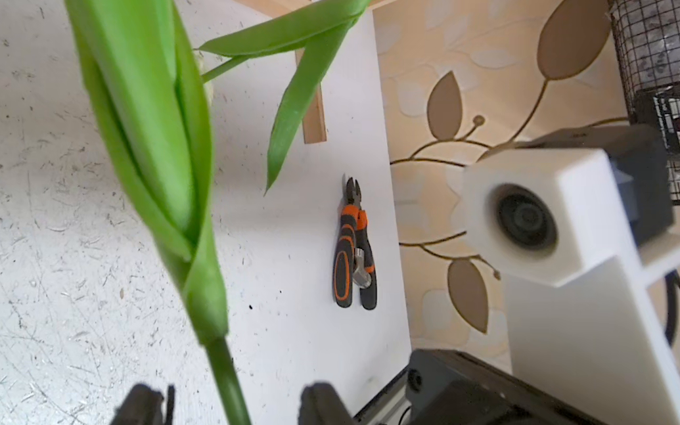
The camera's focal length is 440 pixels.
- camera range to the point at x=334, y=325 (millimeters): 547
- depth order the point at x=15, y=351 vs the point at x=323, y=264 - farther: point at x=323, y=264
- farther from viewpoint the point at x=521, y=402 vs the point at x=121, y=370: point at x=121, y=370
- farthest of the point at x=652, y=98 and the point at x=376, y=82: point at x=376, y=82
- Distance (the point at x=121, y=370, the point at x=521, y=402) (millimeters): 236
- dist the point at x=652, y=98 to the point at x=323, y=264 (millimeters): 402
